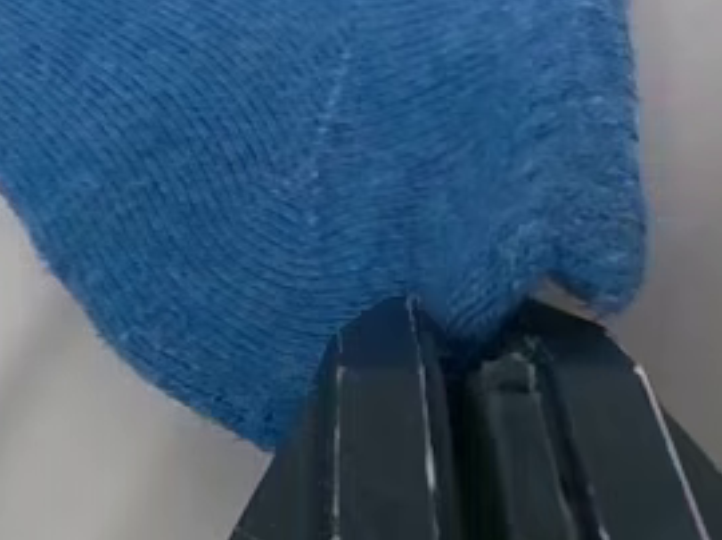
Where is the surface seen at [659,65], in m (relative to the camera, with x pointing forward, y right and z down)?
(0.105, 0.030, -0.021)

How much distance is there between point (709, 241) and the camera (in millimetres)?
95

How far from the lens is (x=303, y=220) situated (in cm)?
10.1

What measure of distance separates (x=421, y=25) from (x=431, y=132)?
1.3cm

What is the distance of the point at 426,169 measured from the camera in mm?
98

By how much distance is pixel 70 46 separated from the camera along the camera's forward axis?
0.119 meters

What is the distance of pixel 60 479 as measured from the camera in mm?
106

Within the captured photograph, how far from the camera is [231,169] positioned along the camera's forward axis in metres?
0.106

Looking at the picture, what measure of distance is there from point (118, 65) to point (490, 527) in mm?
71

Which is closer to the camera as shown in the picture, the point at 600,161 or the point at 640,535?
the point at 640,535

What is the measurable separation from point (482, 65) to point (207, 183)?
0.030 metres

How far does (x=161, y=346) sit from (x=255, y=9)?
3.9 centimetres

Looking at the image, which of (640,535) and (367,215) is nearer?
(640,535)

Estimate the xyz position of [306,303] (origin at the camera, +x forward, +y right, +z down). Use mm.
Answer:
(98, -5, 3)

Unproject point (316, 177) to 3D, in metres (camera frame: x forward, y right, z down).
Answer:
(0.103, -0.004, -0.009)

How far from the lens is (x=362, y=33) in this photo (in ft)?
0.356

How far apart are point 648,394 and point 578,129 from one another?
0.088 ft

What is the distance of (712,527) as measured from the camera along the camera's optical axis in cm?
6.4

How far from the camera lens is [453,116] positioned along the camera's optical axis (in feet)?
0.325

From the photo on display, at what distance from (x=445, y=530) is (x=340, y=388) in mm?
15
